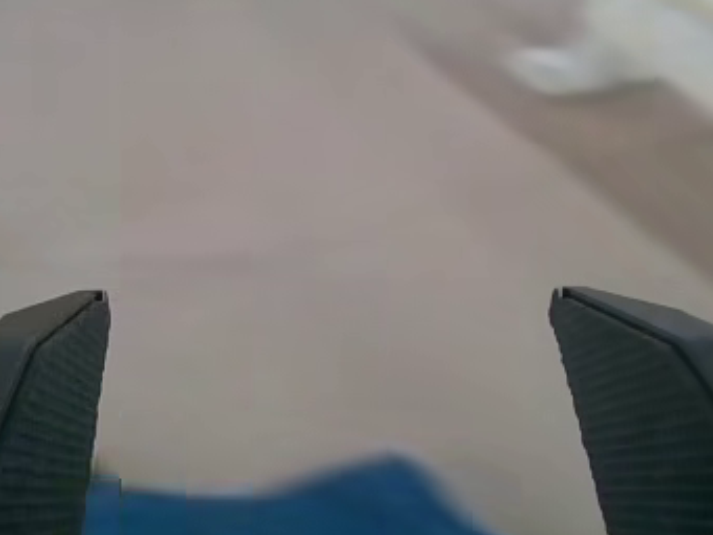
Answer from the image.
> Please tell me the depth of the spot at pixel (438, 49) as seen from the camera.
about 50.1 cm
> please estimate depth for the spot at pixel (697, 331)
about 8.5 cm
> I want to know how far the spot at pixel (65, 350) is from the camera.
about 8.5 cm
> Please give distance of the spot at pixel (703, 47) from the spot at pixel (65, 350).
about 38.0 cm
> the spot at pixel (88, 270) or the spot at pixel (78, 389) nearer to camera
the spot at pixel (78, 389)
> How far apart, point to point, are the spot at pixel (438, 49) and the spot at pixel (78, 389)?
about 44.3 cm
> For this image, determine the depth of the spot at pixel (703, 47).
about 39.5 cm
